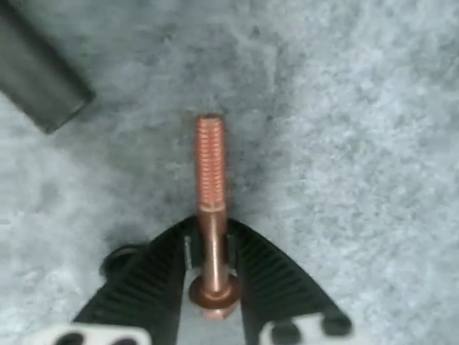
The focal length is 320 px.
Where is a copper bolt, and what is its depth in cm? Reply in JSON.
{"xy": [214, 290], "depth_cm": 11.7}
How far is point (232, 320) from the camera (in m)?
0.146
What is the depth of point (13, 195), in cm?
12.1
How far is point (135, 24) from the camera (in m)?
0.096
